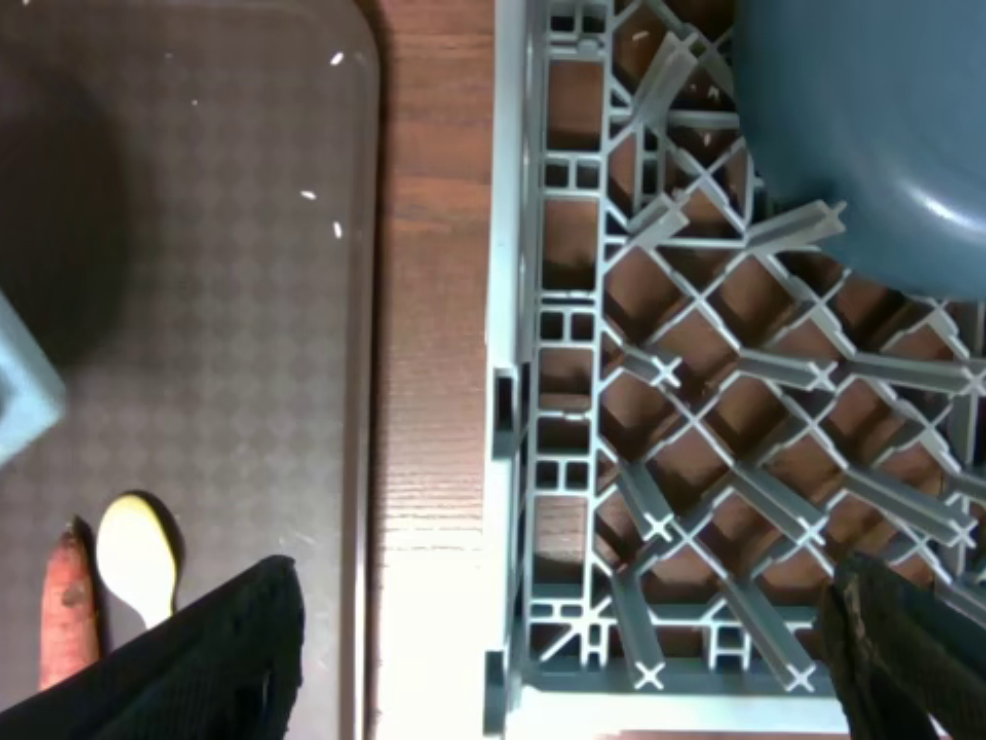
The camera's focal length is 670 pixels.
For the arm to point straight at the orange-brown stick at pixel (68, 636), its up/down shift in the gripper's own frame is 6.4 in down.
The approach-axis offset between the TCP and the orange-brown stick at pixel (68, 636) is 5.8 in.
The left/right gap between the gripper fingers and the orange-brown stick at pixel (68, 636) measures 8.6 in left.
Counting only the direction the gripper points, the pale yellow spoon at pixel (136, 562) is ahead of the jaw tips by 6.6 in.
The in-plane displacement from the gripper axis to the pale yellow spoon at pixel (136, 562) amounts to 7.6 in left and 5.5 in down.
